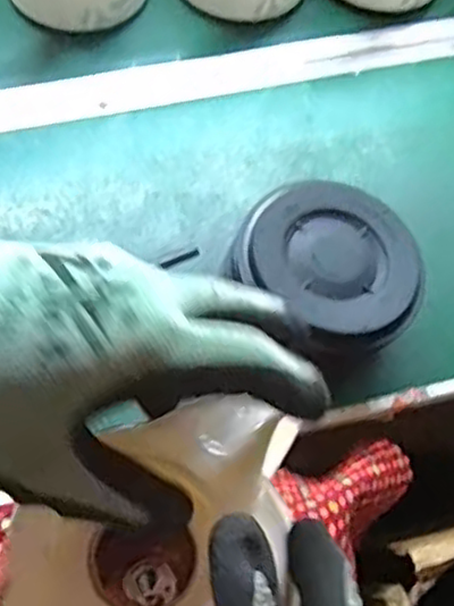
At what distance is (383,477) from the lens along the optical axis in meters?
0.59

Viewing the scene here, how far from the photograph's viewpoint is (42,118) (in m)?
0.69

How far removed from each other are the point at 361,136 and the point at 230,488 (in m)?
0.53

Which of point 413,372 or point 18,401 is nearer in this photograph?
point 18,401

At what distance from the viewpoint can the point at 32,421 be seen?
232 mm

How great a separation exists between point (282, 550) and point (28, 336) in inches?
5.26

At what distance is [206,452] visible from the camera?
0.29 m

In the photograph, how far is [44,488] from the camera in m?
0.24

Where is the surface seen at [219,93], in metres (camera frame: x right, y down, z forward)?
(-0.009, -0.206, 0.738)

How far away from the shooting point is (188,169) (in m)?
0.69

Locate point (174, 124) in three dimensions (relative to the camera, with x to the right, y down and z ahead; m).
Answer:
(-0.051, -0.170, 0.712)

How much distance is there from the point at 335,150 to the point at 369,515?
1.105 feet

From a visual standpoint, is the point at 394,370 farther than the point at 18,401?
Yes

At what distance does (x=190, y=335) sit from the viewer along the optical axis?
253mm

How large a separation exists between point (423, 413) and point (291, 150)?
0.44 m

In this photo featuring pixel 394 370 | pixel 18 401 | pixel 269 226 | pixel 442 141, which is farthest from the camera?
pixel 442 141

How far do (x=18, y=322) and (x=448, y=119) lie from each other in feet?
2.09

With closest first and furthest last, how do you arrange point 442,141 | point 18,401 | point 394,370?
point 18,401
point 394,370
point 442,141

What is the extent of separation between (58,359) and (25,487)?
43mm

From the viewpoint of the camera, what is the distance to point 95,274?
256mm

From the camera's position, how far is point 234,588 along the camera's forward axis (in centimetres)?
24.0

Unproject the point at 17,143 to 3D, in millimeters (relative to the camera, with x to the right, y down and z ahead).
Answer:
(-191, -145, 669)
